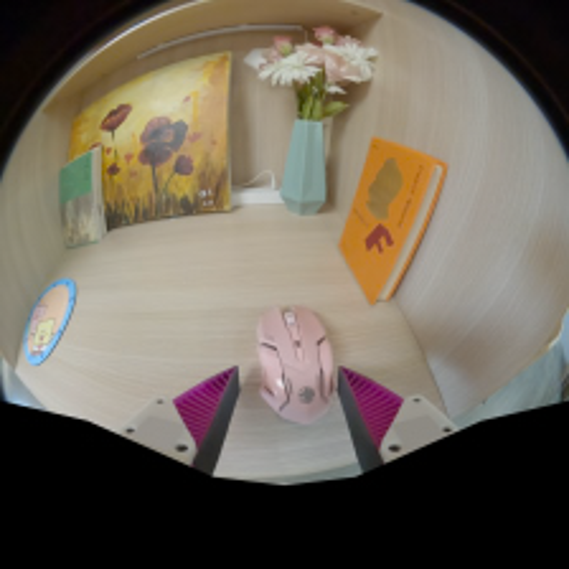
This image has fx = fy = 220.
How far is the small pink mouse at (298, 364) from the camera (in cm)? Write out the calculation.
Physical size ~ 5.7 cm
Edges: (263, 367), (332, 363)
Size in pixels = sqrt((332 - 263)**2 + (367 - 363)**2) = 69 px
Distance = focal length * physical size / size in pixels = 220 * 5.7 / 69 = 18.2 cm
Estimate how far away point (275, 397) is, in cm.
16.3
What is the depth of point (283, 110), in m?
0.398
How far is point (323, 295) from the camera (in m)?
0.282
